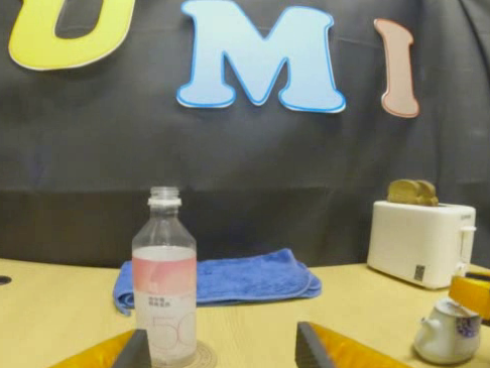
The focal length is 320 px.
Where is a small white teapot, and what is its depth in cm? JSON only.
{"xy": [448, 340], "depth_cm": 23.9}
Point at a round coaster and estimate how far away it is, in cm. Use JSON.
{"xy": [201, 365], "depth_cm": 30.2}
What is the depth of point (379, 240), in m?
0.637
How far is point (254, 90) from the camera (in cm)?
65.0
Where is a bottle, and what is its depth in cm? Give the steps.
Position in the image: (165, 242)
Endpoints: (133, 277), (195, 277)
Apparent size = 195 − 133 = 62 px
True size ≈ 5.9 cm
Distance = focal length × true size / apparent size = 320 × 5.9 / 62 = 30.5 cm
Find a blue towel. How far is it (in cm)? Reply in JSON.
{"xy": [268, 277], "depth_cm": 55.1}
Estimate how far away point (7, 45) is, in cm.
55.6
